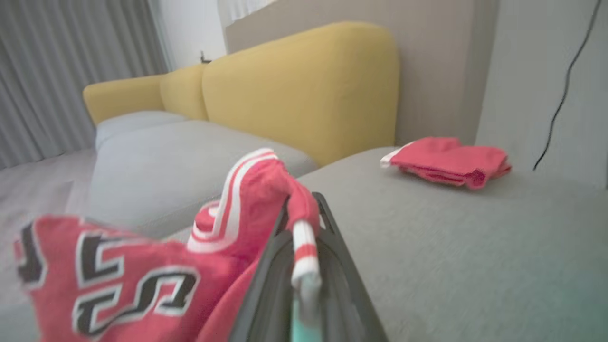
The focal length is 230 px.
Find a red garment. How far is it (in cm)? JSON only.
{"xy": [448, 163], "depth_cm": 33.5}
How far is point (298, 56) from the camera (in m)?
0.69
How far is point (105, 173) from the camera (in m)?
0.64
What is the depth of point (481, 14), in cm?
59.8
